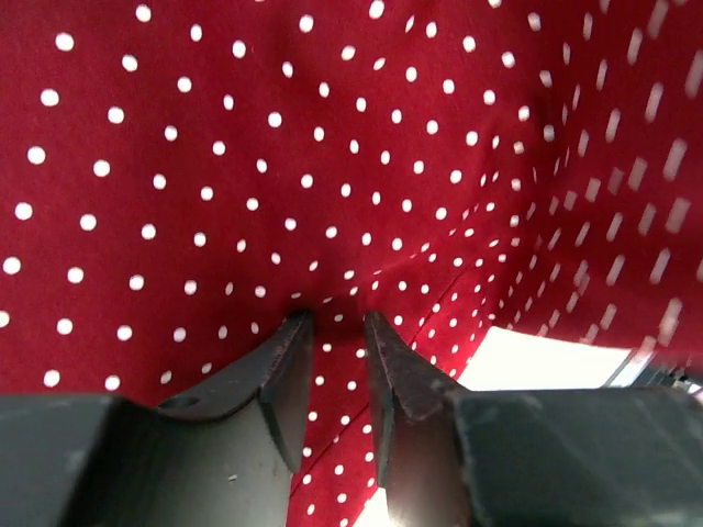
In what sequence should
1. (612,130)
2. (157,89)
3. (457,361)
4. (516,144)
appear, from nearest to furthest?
(157,89)
(612,130)
(516,144)
(457,361)

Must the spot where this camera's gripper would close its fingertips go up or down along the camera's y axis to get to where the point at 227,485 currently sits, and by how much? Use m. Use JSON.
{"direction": "down", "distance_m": 0.019}

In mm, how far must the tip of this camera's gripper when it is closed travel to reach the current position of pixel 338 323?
3

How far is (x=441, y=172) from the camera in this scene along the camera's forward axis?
0.14 m

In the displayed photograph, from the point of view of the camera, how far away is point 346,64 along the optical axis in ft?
0.39

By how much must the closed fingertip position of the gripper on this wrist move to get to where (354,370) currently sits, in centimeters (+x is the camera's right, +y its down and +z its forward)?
(0.6, 2.1, 0.7)

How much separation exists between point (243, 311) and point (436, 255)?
2.87 inches

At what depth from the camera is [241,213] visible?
11.9 cm

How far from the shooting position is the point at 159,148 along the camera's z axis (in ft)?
0.34

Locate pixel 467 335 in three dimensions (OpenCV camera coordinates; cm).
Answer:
(4.9, 2.8, 18.5)

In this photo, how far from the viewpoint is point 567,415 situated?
33 mm

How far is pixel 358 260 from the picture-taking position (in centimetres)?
14.1

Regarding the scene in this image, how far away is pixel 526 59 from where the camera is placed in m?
0.14

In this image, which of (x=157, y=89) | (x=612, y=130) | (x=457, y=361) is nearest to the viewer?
(x=157, y=89)

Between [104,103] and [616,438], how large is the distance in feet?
0.36

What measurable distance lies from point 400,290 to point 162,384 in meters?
0.08

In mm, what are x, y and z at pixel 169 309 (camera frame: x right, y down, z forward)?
(-50, 11, 116)

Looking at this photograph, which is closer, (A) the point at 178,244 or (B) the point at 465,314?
(A) the point at 178,244

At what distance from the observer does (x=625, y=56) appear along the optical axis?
11.6cm

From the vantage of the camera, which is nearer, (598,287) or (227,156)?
(227,156)

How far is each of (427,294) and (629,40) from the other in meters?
0.10

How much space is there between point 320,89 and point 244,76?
0.069ft

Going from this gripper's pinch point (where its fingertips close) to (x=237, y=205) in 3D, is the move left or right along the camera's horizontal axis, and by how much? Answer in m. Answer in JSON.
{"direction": "left", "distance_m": 0.026}

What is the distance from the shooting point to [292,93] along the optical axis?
11.7 centimetres

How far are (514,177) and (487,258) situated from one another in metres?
0.03

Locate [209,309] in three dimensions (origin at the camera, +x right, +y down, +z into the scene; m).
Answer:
(-0.041, 0.011, 0.122)

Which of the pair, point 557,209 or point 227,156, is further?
point 557,209
